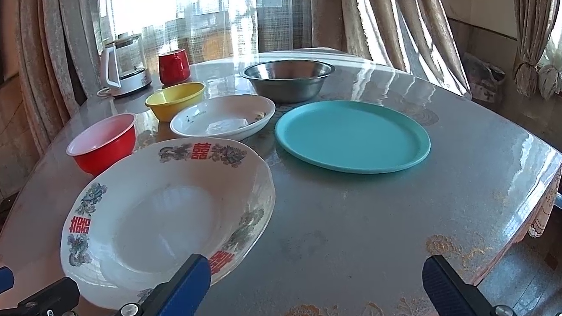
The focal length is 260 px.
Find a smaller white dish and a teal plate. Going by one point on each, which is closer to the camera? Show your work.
Smaller white dish: at (223, 116), depth ~ 38.0 cm
Teal plate: at (353, 137), depth ~ 33.4 cm
Depths: 33.4 < 38.0
Closer: teal plate
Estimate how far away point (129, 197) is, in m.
0.209
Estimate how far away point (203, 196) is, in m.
0.224
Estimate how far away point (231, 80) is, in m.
0.569
